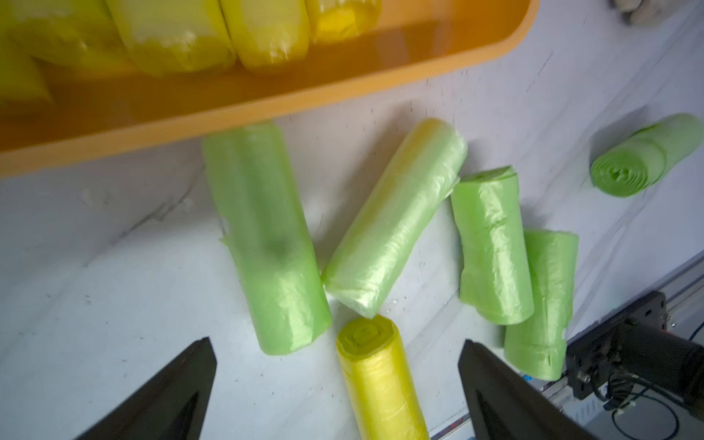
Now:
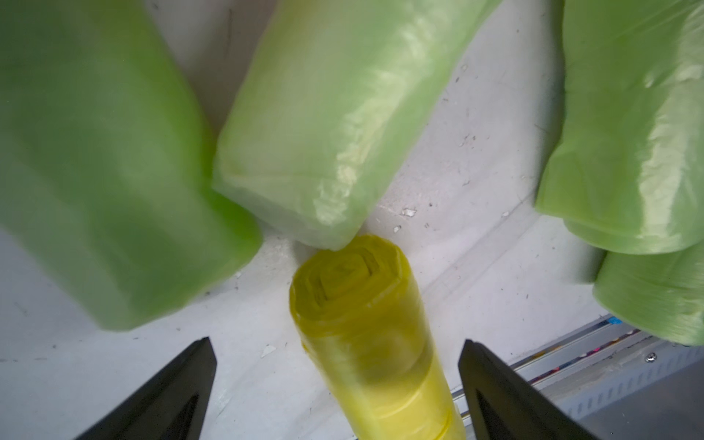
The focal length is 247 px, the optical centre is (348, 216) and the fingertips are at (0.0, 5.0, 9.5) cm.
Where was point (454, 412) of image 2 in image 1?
[426, 427]
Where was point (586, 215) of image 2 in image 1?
[480, 304]
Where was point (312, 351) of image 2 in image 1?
[351, 373]
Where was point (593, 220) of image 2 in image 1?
[483, 307]
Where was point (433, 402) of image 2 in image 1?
[414, 415]
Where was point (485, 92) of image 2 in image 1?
[427, 243]
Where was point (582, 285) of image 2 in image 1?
[497, 349]
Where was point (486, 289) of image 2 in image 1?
[440, 351]
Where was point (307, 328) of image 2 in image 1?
[351, 359]
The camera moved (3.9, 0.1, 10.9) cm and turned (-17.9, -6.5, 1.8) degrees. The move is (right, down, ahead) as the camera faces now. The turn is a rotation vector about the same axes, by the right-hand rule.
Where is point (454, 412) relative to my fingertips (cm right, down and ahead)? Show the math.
Match in image 1: (426, 427)
Lens distortion: small
With the camera's turn undone = (426, 427) rotated by (17.9, 6.5, -1.8) degrees = (445, 322)
Disparity in y = 322 − 412 = -90 px
Pixels from centre = 322 − 216 = 106 px
Depth = (focal length × move down − pixels from centre × move ahead) ÷ disparity = (247 × 0.1 − 106 × 10.9) ÷ (-90) = (24.7 − 1155.4) ÷ (-90) = -1130.7 ÷ (-90) = 12.6 cm
Right of the camera ≈ 5.5 cm
Down from the camera ≈ 9.4 cm
Offset = (right, down, depth) − fingertips = (5.5, 9.4, 12.6) − (0.0, 5.0, 9.5) = (5.5, 4.4, 3.1) cm
Between the fingers? no
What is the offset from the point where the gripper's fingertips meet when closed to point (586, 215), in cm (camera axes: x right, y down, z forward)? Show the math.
Match in image 1: (480, 304)
Lens distortion: small
With the camera's turn undone = (480, 304) rotated by (17.9, 6.5, -1.8) degrees = (511, 222)
Disparity in x = 511 − 586 = -75 px
Pixels from centre = 511 − 348 = 163 px
Depth = (focal length × move right − pixels from centre × move ahead) ÷ disparity = (247 × 3.9 − 163 × 10.9) ÷ (-75) = (963.3 − 1776.7) ÷ (-75) = -813.4 ÷ (-75) = 10.8 cm
Right of the camera = (x − centre x) × depth ÷ focal length = (586 − 348) × 10.8 ÷ 247 = 10.4 cm
Down from the camera = (y − centre y) × depth ÷ focal length = (215 − 216) × 10.8 ÷ 247 = 0.0 cm
Offset = (right, down, depth) − fingertips = (10.4, 0.0, 10.8) − (0.0, 5.0, 9.5) = (10.4, -5.0, 1.3) cm
Between the fingers? no
